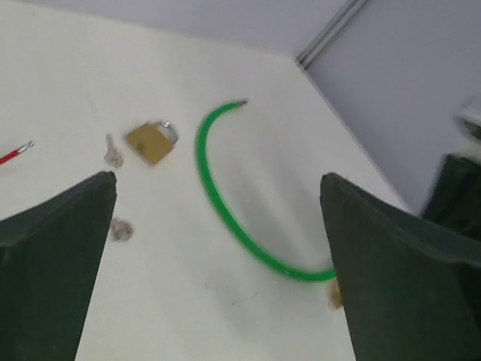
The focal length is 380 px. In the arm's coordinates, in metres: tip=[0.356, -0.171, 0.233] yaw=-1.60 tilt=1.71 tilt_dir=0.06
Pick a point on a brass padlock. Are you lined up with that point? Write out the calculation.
Brass padlock: at (152, 140)
Going straight down, the gripper lands at: (48, 354)
Error right in the image ≈ 0.038 m
Error up in the image ≈ 0.239 m
Image right, in the arm's axes = (cos(yaw), sin(yaw)) = (cos(-1.60), sin(-1.60)) = (-0.029, -1.000)
Image up, in the arm's axes = (-sin(yaw), cos(yaw)) = (1.000, -0.029)
Move = error right × image right + error up × image up = 0.038 × (-0.029, -1.000) + 0.239 × (1.000, -0.029) = (0.238, -0.045) m
Target = tip + move = (0.356, -0.171) + (0.238, -0.045) = (0.594, -0.216) m
Length of the move = √(0.238² + (-0.045)²) = 0.242 m
Lined up (within 0.02 m)? 0.242 ≥ 0.02, so no
